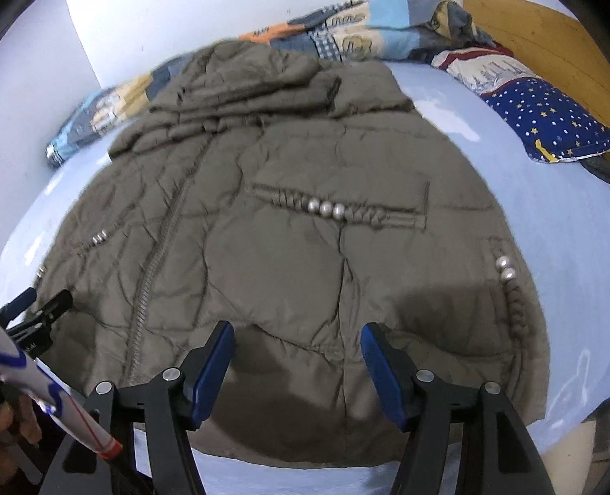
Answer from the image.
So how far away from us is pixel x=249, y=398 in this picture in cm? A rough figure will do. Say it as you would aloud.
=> eleven centimetres
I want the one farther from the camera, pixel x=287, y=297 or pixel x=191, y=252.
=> pixel x=191, y=252
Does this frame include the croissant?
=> no
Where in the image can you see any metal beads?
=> x=325, y=209
